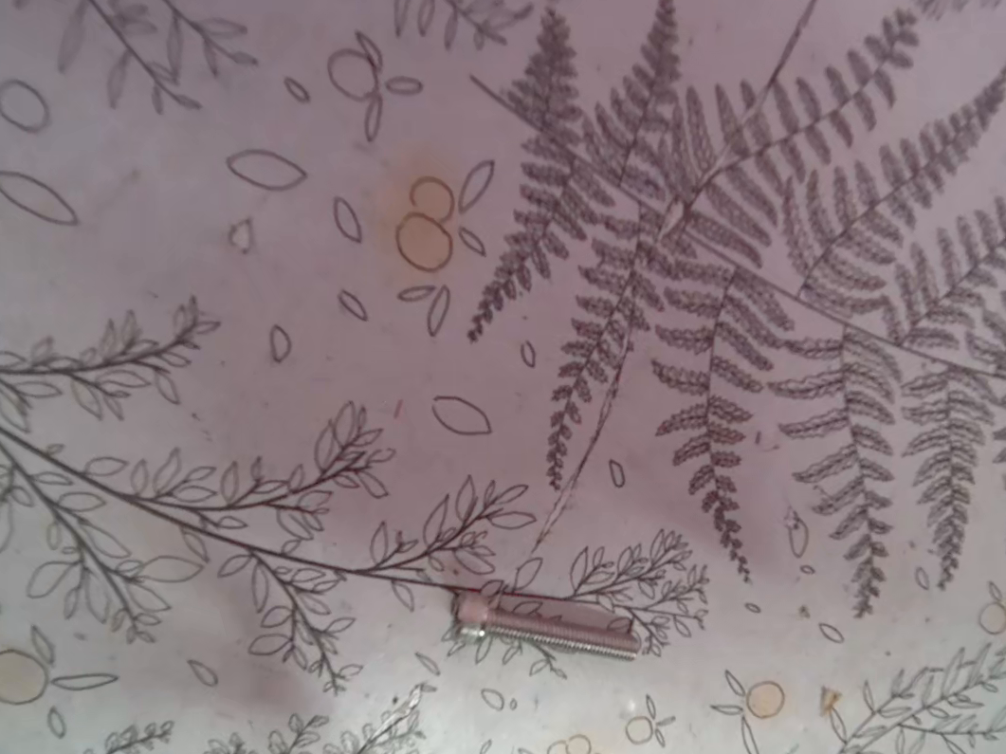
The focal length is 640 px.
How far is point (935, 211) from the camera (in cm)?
12.1
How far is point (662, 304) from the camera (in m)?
0.114
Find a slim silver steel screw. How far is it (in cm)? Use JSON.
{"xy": [484, 622], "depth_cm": 11.1}
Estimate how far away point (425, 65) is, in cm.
9.9
